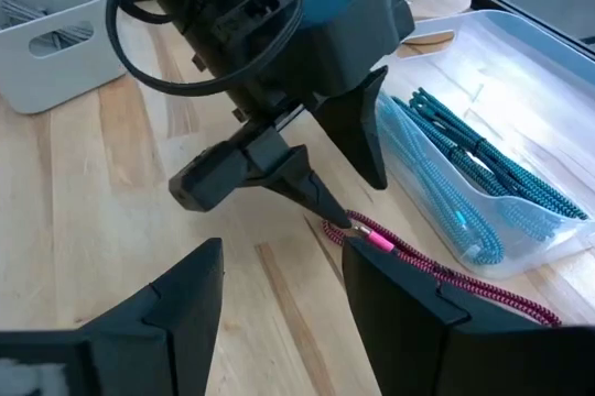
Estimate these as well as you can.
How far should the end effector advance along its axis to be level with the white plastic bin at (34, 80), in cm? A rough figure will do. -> 24 centimeters
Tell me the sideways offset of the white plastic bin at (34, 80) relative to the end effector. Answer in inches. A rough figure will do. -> 8 inches left
